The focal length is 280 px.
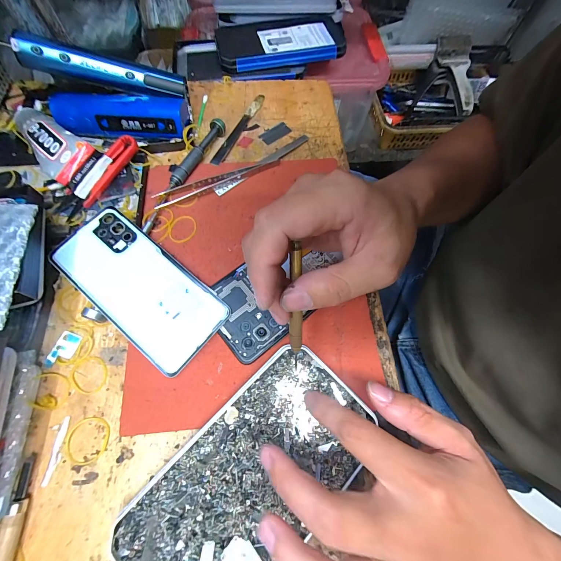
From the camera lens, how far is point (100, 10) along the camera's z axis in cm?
52.6

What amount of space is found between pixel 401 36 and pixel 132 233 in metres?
0.610

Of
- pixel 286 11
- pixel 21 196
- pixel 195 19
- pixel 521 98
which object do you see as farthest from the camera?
pixel 195 19

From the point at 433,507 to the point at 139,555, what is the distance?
0.178 metres

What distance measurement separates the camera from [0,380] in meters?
0.178

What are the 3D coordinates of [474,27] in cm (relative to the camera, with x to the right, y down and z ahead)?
(33.3, -43.4, 47.3)

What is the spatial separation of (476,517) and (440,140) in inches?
11.97

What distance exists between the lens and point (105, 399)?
0.212 metres

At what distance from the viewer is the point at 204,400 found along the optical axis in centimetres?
21.1

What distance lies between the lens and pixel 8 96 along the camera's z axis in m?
0.315

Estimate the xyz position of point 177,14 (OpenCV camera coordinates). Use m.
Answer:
(-0.190, -0.490, 0.509)

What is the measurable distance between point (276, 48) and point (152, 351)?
414 mm

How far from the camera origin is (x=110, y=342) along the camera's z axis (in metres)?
0.228

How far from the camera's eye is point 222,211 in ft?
0.905

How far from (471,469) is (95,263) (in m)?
0.306

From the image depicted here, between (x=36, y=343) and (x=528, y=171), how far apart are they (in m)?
0.426

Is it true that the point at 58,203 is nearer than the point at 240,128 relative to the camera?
Yes

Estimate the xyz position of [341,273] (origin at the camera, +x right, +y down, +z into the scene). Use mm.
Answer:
(35, -4, 157)

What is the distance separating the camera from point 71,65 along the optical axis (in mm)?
272

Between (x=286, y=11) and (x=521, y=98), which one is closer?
(x=521, y=98)

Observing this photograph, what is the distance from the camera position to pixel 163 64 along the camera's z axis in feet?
1.512

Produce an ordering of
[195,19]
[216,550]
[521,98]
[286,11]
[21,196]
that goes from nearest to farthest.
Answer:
[216,550] → [21,196] → [521,98] → [286,11] → [195,19]

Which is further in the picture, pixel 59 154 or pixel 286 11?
pixel 286 11
